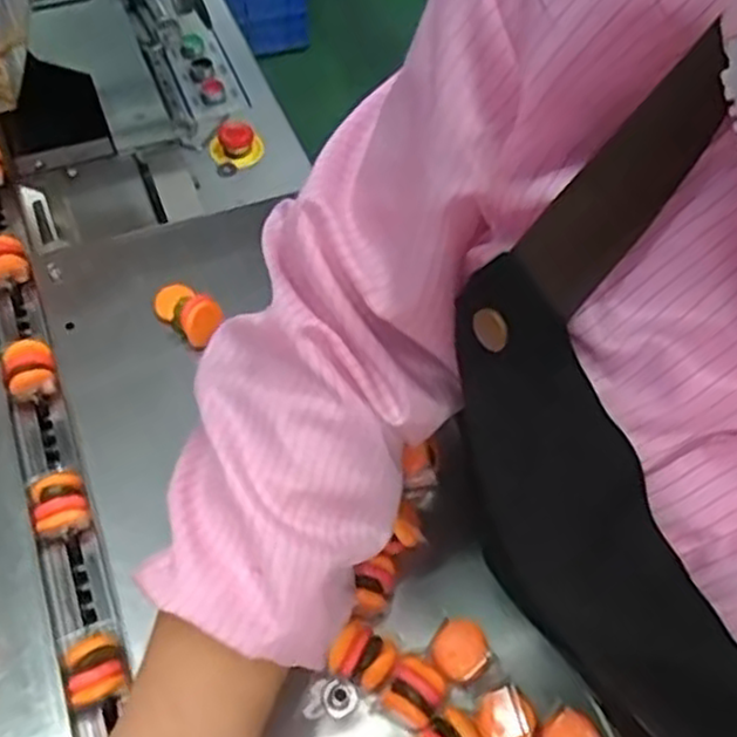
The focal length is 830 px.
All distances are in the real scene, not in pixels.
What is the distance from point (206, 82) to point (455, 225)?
2.480ft

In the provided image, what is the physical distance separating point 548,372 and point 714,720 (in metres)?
0.115

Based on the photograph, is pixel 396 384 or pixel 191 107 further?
pixel 191 107

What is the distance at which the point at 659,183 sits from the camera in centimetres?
23.7

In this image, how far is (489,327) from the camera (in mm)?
284

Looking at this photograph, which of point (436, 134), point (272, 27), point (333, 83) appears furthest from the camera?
point (333, 83)

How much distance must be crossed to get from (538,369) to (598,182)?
0.209ft

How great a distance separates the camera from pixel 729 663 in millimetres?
240

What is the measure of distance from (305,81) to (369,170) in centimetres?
181.4

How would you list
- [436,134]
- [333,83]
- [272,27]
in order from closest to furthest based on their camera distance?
[436,134] < [272,27] < [333,83]

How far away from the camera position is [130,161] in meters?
0.675

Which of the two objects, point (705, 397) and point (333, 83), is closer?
point (705, 397)

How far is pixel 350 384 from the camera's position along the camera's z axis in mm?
343

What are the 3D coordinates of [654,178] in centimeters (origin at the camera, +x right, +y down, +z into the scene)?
(8.1, -5.4, 23.6)

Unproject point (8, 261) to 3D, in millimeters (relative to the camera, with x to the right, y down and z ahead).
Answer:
(-256, -76, 588)

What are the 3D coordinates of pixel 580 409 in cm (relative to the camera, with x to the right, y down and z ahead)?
(6.7, 1.3, 26.2)

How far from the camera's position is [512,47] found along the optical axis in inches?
10.49

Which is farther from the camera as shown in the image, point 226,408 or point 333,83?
point 333,83

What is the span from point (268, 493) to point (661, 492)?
0.538ft

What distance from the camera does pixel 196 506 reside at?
359mm

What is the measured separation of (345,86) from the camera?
220.0 centimetres

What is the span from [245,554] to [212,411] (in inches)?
2.47

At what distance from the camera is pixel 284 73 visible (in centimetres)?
194.7
